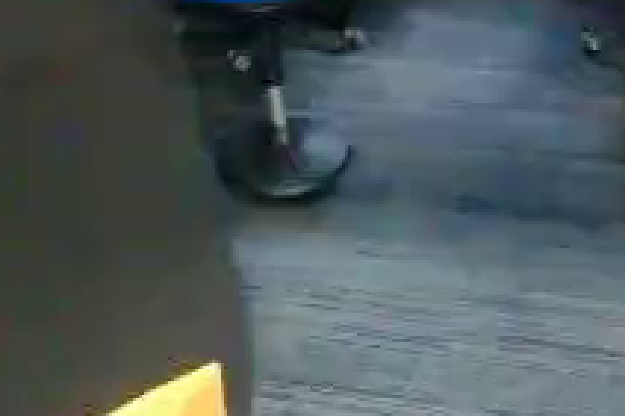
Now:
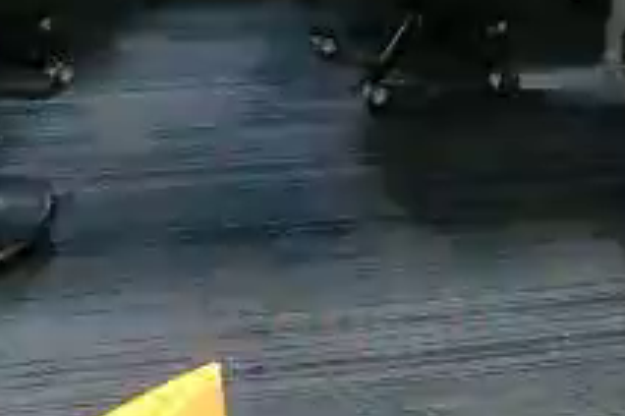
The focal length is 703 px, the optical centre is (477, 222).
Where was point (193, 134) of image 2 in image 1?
[465, 109]
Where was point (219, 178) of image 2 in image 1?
[487, 154]
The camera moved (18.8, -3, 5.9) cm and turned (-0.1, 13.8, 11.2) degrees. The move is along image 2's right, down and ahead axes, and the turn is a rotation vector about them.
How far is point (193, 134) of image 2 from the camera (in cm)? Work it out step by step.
Same point in image 1: (465, 109)
Lens distortion: small
Without the rotation = (465, 109) rotated by (0.1, -13.8, -11.2) degrees = (269, 125)
Shift in x = 269 − 193 = 76 px
Pixels from centre = 269 − 477 = -208 px
Depth = (focal length × move right − pixels from centre × move ahead) / shift = (703 × 18.8 − (-208) × 5.9) / 76 = (13216.4 − (-1227.2)) / 76 = 14443.6 / 76 = 190.0 cm
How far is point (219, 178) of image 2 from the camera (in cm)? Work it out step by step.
Same point in image 1: (487, 154)
Lens distortion: small
Without the rotation = (487, 154) rotated by (0.1, -13.8, -11.2) degrees = (302, 167)
Shift in x = 302 − 219 = 83 px
Pixels from centre = 302 − 477 = -175 px
Depth = (focal length × move right − pixels from centre × move ahead) / shift = (703 × 18.8 − (-175) × 5.9) / 83 = (13216.4 − (-1032.5)) / 83 = 14248.9 / 83 = 171.7 cm
